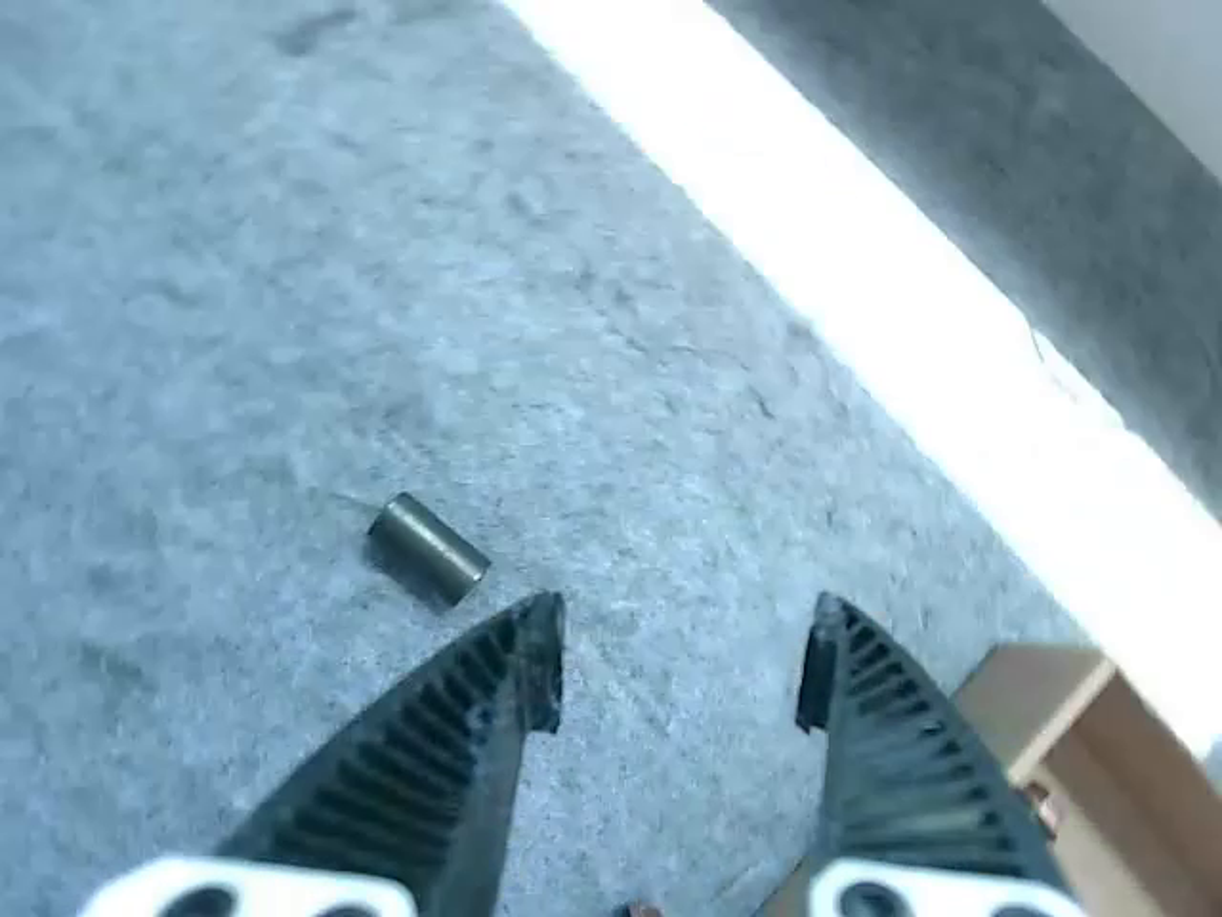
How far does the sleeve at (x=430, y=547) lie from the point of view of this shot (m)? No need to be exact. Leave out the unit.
0.25
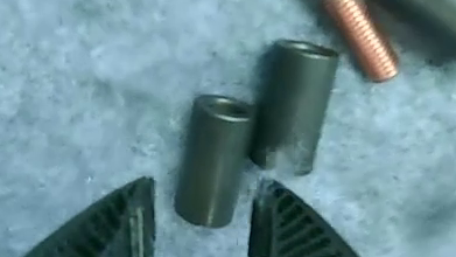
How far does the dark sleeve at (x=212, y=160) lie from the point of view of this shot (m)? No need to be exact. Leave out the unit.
0.14
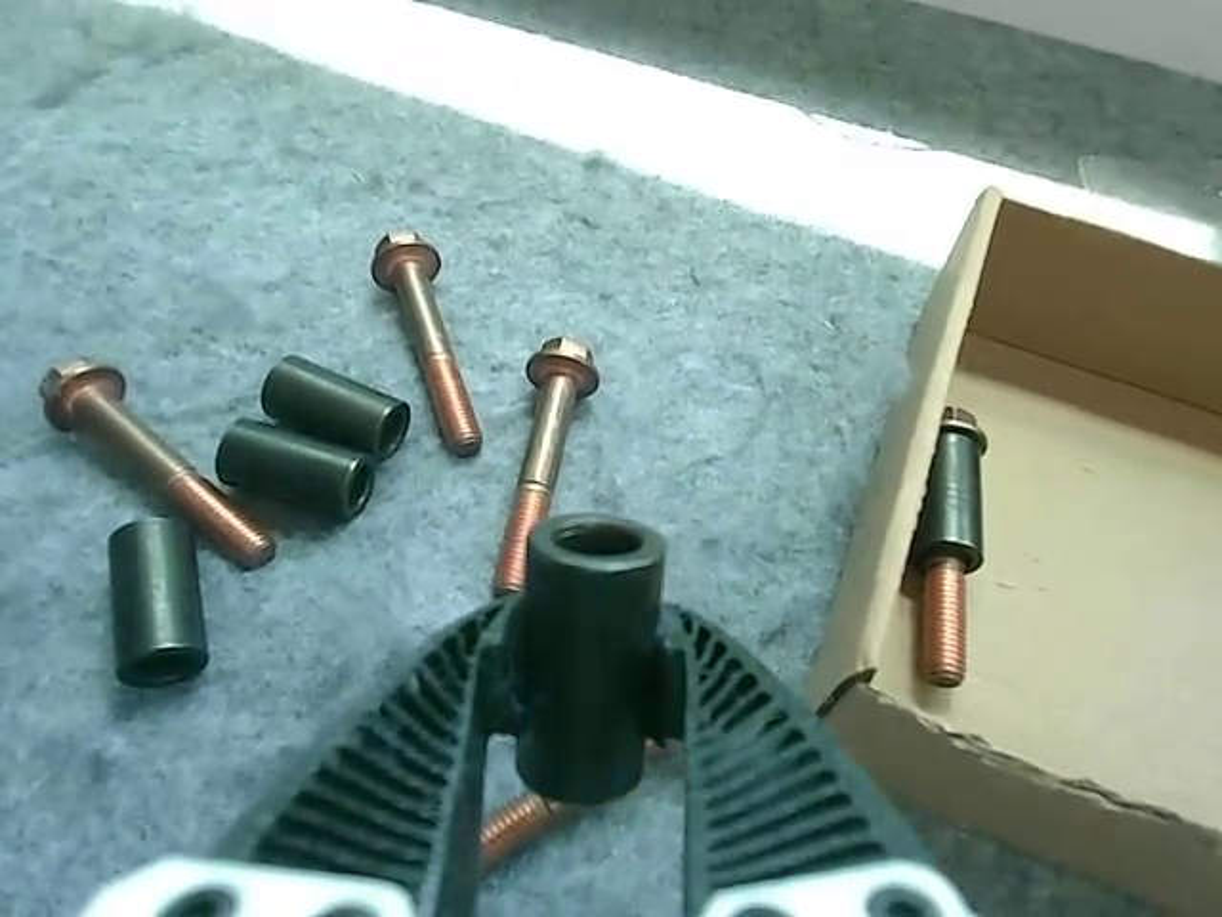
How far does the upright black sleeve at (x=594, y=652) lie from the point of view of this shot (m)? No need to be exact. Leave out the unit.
0.11
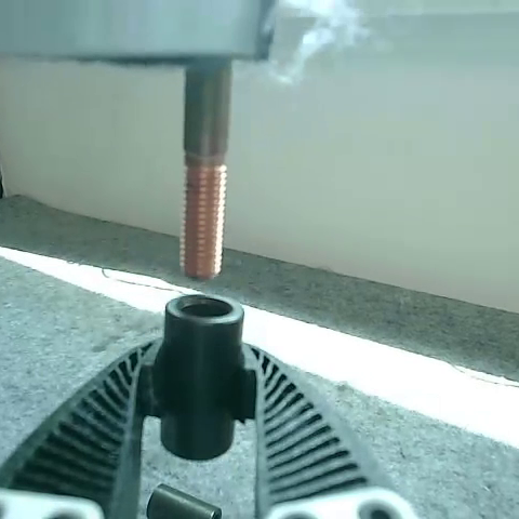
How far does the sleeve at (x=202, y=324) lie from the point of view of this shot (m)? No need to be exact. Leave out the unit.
0.11
